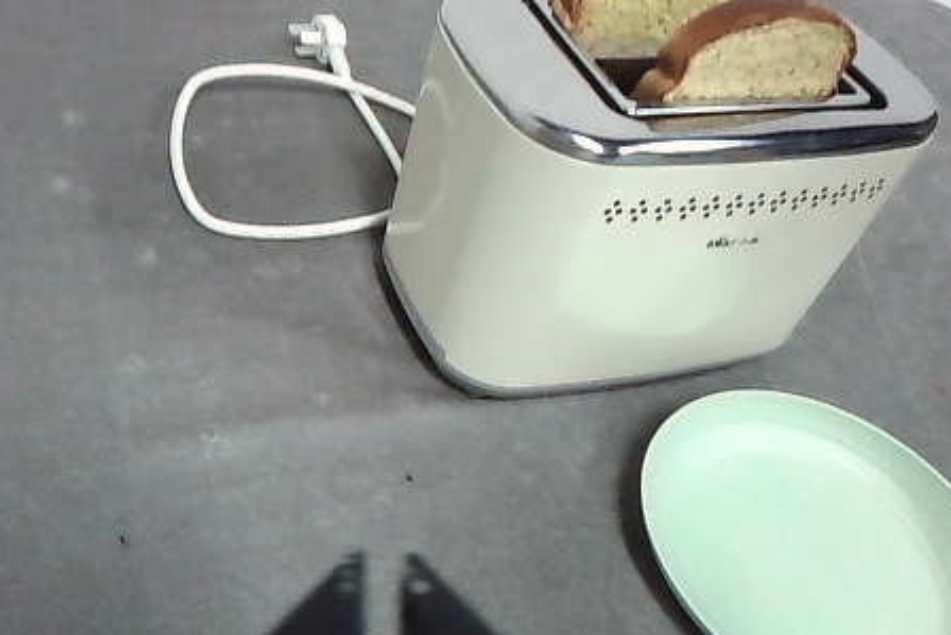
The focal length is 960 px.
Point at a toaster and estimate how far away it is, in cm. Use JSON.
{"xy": [586, 236], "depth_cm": 44.1}
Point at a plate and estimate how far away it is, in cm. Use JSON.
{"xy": [818, 548], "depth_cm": 51.0}
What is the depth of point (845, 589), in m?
0.497
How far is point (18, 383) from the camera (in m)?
0.490
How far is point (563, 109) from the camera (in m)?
0.420
